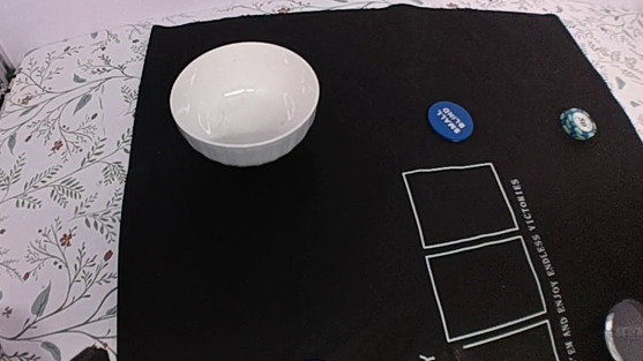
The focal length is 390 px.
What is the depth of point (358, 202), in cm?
31.8
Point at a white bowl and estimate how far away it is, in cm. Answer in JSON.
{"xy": [244, 99], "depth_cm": 35.1}
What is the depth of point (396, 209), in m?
0.312
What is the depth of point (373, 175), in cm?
33.1
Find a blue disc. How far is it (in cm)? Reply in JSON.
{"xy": [451, 121], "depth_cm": 35.7}
